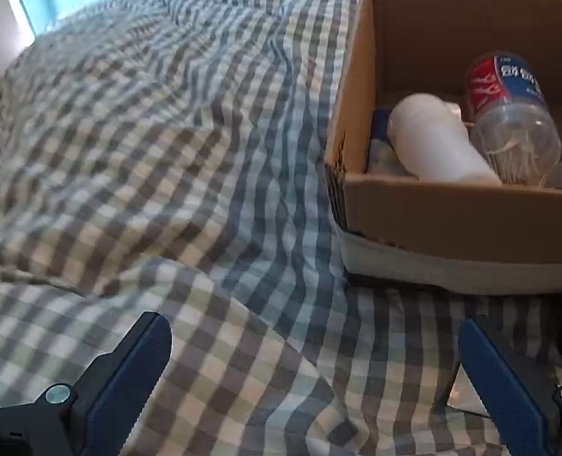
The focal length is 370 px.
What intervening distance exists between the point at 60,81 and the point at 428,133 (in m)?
0.310

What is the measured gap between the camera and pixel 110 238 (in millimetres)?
174

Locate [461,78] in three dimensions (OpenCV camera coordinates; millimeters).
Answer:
(147, -123, 259)

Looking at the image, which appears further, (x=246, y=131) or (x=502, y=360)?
(x=246, y=131)

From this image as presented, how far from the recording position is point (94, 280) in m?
0.165

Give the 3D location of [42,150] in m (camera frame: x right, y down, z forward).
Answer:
(-0.161, -0.050, 0.207)

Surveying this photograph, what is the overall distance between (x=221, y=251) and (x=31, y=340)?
0.118 m

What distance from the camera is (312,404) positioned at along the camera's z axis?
0.139 metres

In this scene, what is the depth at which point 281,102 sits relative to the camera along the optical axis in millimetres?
298

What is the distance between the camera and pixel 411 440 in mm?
143

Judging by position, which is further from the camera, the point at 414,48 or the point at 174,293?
the point at 414,48

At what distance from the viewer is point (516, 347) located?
17.5cm

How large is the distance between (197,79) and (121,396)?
292 millimetres

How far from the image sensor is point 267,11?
16.84 inches

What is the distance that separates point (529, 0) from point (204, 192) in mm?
270

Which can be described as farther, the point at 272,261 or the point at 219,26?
the point at 219,26

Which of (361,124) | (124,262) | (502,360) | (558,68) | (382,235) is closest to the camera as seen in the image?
(502,360)

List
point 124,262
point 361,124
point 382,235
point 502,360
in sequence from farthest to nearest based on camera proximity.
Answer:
1. point 361,124
2. point 124,262
3. point 382,235
4. point 502,360

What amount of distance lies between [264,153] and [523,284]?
19.0 cm

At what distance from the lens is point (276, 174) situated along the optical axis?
255mm

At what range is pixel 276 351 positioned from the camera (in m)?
0.157

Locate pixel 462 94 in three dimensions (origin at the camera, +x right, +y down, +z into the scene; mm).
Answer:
(153, -114, 271)

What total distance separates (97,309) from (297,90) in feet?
0.773
